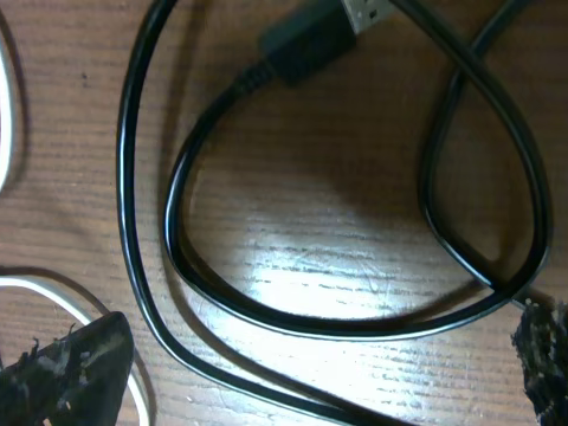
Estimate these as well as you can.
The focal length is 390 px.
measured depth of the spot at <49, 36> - 0.11 m.
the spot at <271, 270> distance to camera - 0.12 m.
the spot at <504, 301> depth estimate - 0.10 m.
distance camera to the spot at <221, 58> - 0.11 m.
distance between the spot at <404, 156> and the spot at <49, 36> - 0.11 m.
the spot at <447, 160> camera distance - 0.10 m.
